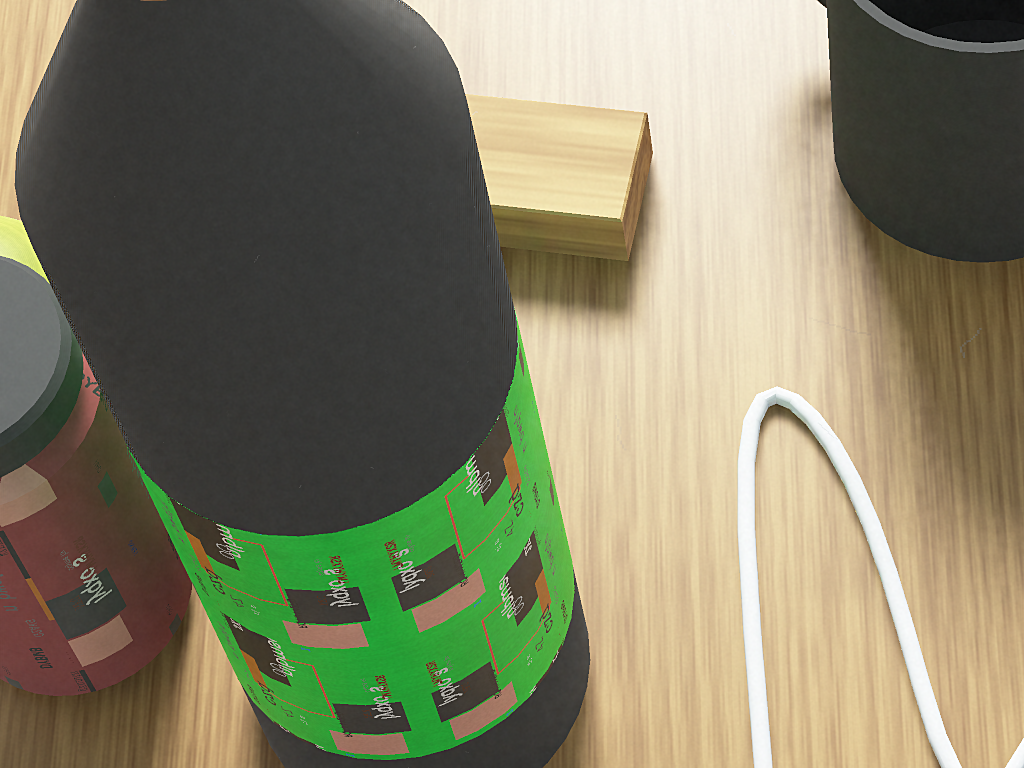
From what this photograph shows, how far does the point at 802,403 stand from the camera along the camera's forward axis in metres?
0.774

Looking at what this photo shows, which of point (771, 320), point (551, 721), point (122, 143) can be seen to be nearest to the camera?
point (122, 143)

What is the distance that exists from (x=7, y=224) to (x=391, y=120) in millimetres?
269

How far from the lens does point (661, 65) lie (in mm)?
842

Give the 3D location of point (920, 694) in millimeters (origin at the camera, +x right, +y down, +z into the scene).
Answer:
(102, 78, 727)

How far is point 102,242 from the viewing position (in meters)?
0.531

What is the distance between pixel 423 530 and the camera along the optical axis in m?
0.610

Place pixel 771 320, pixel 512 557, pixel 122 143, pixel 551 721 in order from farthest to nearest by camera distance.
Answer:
pixel 771 320 > pixel 551 721 > pixel 512 557 > pixel 122 143

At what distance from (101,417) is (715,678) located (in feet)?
0.566

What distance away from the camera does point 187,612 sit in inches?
30.29

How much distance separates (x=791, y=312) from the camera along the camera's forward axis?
31.26 inches

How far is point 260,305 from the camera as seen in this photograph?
52.9 centimetres

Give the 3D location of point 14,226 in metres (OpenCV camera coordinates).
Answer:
(-0.132, -0.042, 0.775)

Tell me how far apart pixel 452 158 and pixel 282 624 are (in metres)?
0.140

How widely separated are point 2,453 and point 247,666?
0.250 ft

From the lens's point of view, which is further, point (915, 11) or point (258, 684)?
point (915, 11)

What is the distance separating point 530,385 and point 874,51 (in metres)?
0.155

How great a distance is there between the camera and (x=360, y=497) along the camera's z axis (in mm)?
589

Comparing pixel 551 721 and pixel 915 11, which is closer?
pixel 551 721

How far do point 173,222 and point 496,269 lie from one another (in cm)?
8.7

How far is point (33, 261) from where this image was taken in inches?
30.15

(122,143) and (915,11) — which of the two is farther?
(915,11)

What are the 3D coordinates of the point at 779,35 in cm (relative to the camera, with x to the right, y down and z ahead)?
(7.7, -10.1, 84.3)
